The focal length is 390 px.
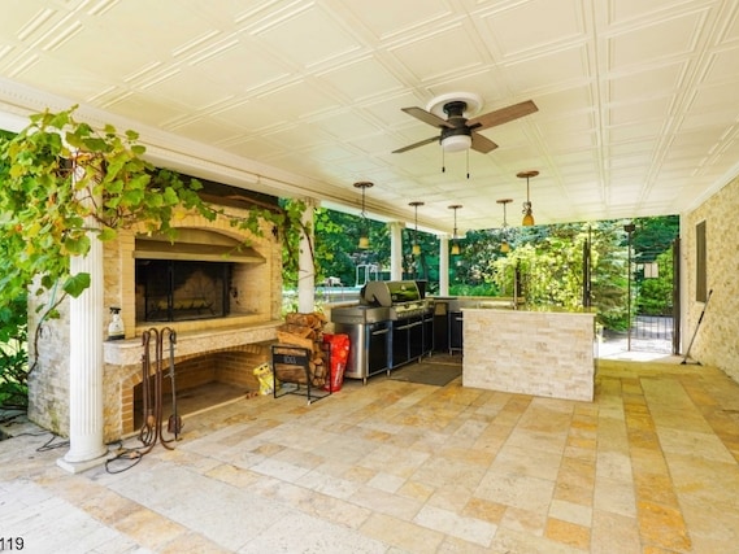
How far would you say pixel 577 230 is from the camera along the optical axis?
12.9 metres

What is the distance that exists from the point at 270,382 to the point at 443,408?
2.05m

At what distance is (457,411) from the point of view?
3.98m

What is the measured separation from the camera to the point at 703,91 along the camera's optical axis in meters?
2.72

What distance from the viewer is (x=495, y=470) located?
2.75m

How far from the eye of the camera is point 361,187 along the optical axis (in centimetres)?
538

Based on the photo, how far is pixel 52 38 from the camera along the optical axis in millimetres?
2127

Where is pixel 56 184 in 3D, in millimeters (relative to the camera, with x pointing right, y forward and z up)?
(-2142, 2711, 632)

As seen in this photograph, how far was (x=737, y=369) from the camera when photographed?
491cm

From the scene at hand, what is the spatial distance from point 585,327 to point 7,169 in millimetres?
5583

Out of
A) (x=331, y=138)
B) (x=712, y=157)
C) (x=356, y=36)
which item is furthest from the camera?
(x=712, y=157)

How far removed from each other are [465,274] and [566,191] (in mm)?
11771

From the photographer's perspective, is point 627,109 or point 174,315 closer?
point 627,109

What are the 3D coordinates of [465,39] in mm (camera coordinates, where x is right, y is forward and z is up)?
(520, 2126, 1284)

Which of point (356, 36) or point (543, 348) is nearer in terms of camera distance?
point (356, 36)

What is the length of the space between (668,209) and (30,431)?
9739 millimetres

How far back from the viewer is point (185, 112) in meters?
3.06

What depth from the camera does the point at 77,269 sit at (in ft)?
9.68

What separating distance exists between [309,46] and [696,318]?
304 inches

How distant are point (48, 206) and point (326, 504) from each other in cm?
266

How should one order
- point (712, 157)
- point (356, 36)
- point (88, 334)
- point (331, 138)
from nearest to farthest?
1. point (356, 36)
2. point (88, 334)
3. point (331, 138)
4. point (712, 157)

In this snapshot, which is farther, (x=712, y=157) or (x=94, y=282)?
(x=712, y=157)

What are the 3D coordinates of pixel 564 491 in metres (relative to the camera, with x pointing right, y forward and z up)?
(1.23, 2.48, -1.35)
